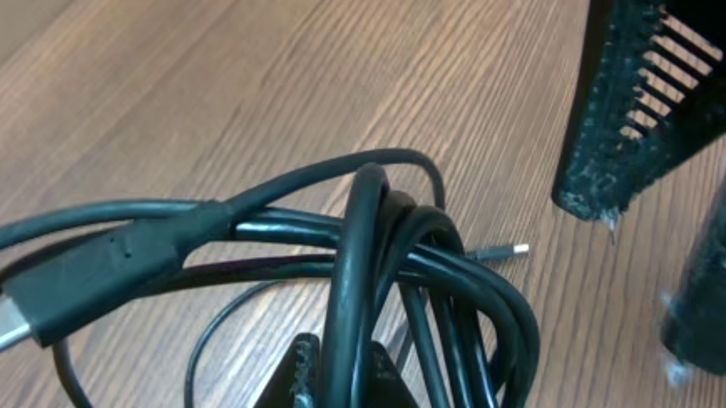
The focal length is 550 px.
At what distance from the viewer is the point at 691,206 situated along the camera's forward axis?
42.9 cm

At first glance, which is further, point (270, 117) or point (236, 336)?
point (270, 117)

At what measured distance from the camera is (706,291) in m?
0.095

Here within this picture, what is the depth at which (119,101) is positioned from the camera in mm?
506

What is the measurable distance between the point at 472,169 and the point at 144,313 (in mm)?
280

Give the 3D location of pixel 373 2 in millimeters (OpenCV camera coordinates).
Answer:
(11, -210, 555)

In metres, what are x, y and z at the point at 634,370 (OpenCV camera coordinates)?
(0.182, 0.111, 0.373)

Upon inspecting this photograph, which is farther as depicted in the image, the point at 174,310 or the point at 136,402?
the point at 174,310

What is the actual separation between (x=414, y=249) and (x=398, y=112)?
0.393m

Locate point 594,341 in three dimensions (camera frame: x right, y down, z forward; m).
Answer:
(0.159, 0.095, 0.383)

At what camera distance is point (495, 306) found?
0.366 feet

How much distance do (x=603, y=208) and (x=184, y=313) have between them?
330 millimetres

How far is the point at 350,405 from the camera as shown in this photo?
0.074 m

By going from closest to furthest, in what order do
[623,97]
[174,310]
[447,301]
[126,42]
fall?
[447,301] < [623,97] < [174,310] < [126,42]

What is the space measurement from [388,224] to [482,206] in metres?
0.352

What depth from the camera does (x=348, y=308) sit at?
0.084 m

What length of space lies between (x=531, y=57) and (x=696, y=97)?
39.0cm

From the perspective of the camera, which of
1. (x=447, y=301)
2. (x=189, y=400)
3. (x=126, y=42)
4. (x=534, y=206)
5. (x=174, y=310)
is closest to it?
(x=447, y=301)

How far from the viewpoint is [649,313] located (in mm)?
391

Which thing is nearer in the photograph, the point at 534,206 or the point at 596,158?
the point at 596,158

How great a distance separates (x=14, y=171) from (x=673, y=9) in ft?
1.685

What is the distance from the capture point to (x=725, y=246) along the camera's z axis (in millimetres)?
90

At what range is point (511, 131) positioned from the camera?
470 millimetres
